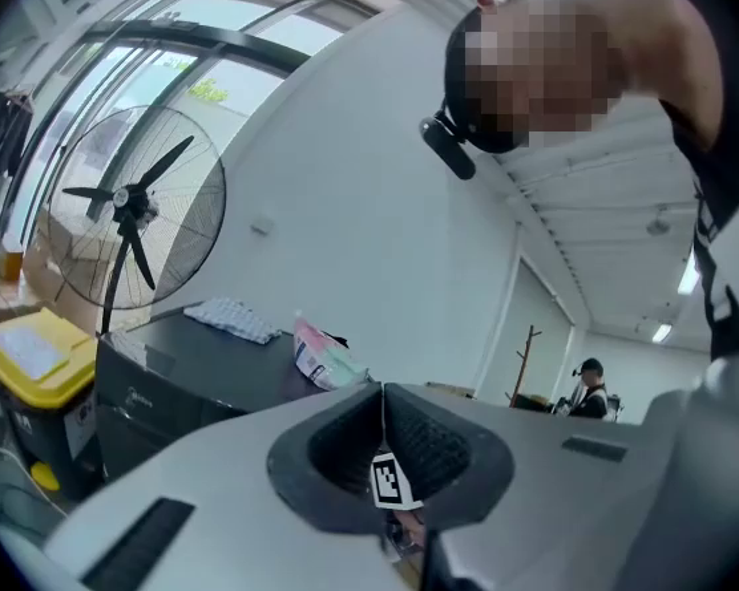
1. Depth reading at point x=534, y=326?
2.571 m.
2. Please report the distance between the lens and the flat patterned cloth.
0.604 m.
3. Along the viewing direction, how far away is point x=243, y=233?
1.029 m.
